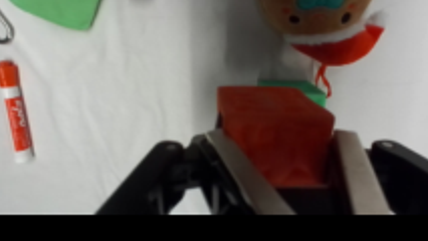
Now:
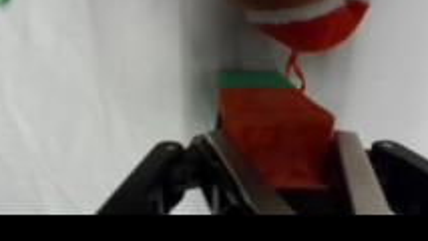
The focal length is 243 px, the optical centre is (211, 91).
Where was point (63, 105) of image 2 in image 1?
[127, 110]
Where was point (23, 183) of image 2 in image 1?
[89, 176]
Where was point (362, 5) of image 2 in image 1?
[378, 29]
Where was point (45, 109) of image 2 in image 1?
[112, 113]
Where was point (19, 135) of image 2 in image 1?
[89, 135]
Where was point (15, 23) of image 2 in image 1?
[94, 44]
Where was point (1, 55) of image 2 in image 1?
[81, 69]
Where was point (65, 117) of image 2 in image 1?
[128, 120]
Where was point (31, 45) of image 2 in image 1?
[105, 61]
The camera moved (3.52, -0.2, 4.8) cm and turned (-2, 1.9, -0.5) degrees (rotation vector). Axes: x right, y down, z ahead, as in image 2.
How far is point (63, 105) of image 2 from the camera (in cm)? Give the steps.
Match in image 1: (127, 110)
Lens distortion: small
With the camera's turn undone = (127, 110) rotated by (2, -1.9, 0.5) degrees = (118, 101)
Shift in x = 118 − 63 = 55 px
Pixels from centre = 118 − 211 = -93 px
Depth = (focal length × move right − pixels from centre × move ahead) / shift = (243 × 3.52 − (-93) × 4.8) / 55 = (855.36 − (-446.4)) / 55 = 1301.76 / 55 = 23.7 cm
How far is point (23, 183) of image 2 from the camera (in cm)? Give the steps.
Match in image 1: (89, 176)
Lens distortion: small
With the camera's turn undone = (89, 176) rotated by (2, -1.9, 0.5) degrees = (80, 167)
Shift in x = 80 − 23 = 57 px
Pixels from centre = 80 − 211 = -131 px
Depth = (focal length × move right − pixels from centre × move ahead) / shift = (243 × 3.52 − (-131) × 4.8) / 57 = (855.36 − (-628.8)) / 57 = 1484.16 / 57 = 26.0 cm
